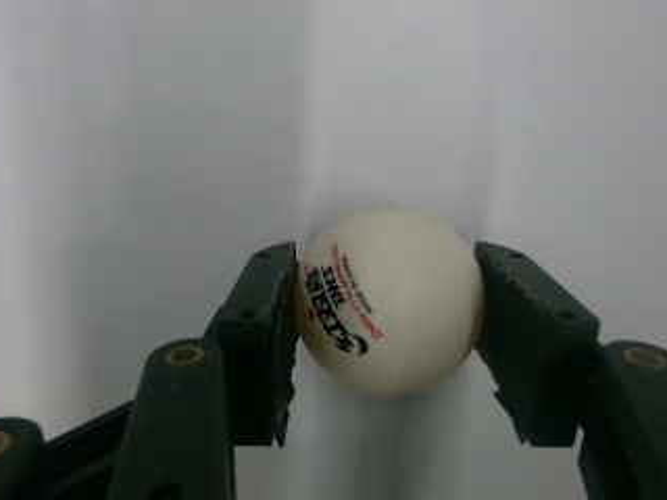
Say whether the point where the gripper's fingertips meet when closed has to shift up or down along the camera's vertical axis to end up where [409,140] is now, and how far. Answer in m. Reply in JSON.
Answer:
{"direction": "up", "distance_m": 0.036}

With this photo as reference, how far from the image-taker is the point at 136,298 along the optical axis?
0.133 metres

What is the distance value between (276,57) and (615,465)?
0.363ft

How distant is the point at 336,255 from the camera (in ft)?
0.277

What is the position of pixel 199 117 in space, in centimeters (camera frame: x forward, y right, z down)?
(12.1, -3.6, -3.5)

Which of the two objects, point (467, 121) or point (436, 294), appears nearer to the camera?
point (436, 294)

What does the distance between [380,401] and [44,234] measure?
108mm

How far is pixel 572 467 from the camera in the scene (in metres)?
0.128

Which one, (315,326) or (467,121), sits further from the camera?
(467,121)

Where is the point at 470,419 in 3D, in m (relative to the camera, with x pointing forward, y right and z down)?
(0.131, 0.040, 0.050)

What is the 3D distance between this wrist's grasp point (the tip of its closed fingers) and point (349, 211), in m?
0.022

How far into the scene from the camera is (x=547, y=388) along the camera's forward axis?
0.234 ft

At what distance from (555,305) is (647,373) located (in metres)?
0.016

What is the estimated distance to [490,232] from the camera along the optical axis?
120mm

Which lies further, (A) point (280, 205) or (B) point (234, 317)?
(A) point (280, 205)

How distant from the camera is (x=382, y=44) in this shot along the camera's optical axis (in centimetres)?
11.4

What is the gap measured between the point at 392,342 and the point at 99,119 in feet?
0.330

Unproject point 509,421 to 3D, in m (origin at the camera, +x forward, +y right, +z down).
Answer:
(0.129, 0.051, 0.050)

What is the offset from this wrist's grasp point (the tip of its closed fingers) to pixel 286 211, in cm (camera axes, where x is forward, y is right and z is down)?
(1.1, -2.5, -1.8)

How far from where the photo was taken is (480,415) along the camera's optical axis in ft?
0.427

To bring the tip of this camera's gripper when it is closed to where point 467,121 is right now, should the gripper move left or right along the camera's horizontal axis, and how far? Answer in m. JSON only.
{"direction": "right", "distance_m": 0.022}

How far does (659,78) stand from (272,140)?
9.9 centimetres

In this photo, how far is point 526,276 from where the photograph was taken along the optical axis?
8.2 centimetres

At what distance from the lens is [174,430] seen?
55 mm

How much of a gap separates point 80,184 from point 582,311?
0.127 m
